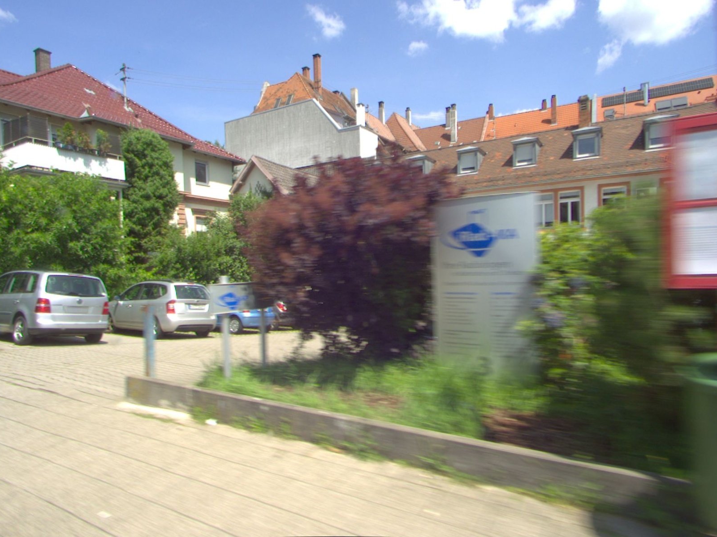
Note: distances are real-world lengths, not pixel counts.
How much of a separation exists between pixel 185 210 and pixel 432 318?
19909 mm

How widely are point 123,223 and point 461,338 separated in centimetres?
1399

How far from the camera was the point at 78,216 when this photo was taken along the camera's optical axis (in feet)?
43.1

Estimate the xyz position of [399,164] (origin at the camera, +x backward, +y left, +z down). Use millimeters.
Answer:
(-4913, -449, -1101)

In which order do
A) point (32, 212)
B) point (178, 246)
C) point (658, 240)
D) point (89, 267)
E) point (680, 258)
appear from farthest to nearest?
point (178, 246) > point (89, 267) > point (32, 212) > point (658, 240) > point (680, 258)

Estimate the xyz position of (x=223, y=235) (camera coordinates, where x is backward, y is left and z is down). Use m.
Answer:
(-20.01, 6.24, -1.47)

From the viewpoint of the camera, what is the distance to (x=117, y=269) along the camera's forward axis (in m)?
13.7

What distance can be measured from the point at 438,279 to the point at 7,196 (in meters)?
12.8

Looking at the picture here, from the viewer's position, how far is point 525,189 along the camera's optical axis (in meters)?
23.4

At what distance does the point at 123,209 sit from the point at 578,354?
14523 mm

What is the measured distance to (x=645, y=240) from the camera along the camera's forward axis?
2.51 metres

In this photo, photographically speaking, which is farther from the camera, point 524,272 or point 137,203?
point 137,203

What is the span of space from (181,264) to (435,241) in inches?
577

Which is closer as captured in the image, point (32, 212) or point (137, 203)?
point (32, 212)

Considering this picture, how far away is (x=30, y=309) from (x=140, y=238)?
9.30 meters

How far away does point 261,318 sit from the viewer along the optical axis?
5.28 metres

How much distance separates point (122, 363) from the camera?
714 cm

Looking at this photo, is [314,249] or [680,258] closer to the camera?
[680,258]

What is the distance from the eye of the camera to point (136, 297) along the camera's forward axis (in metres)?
12.9

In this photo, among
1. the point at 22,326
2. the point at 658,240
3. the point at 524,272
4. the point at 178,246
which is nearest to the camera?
the point at 658,240

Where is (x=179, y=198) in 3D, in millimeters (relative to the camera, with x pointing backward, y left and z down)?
(-21947, 9111, -3449)

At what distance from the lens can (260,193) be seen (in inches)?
981

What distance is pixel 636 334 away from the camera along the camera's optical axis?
2.49 m
